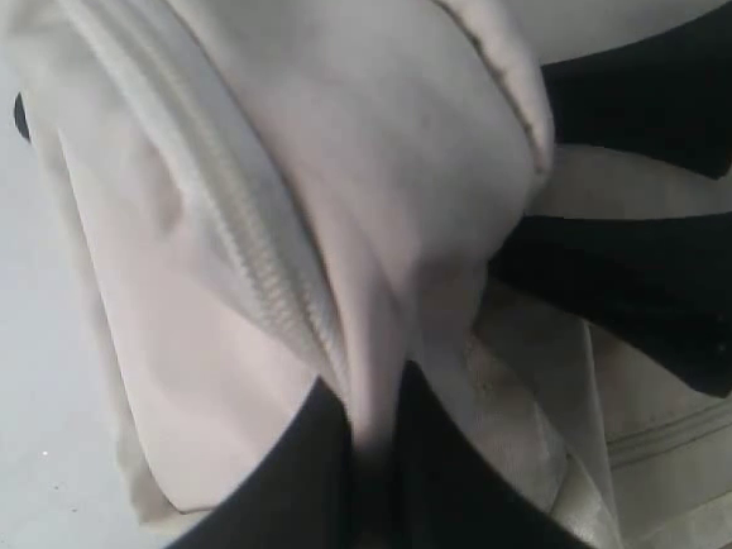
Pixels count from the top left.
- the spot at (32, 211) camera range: 26.5 cm
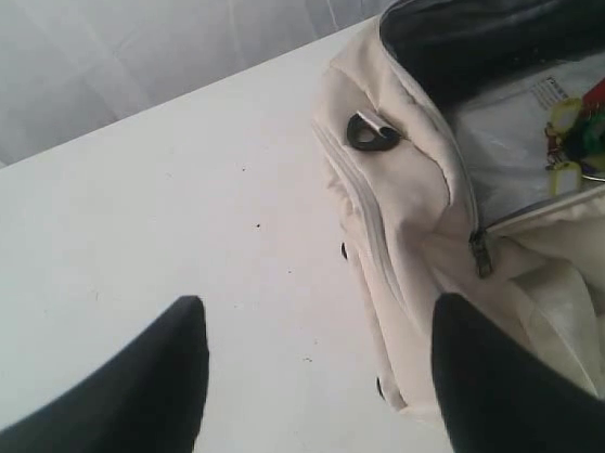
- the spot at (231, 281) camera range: 53.9 cm
